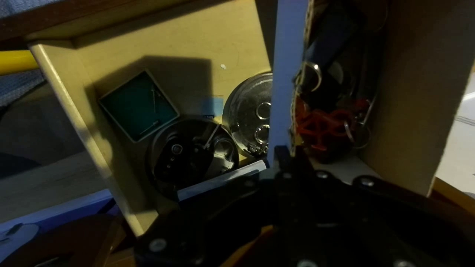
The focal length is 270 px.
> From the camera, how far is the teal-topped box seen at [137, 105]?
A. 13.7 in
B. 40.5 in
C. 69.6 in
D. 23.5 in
A. 13.7 in
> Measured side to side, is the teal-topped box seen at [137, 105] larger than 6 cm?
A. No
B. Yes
B. Yes
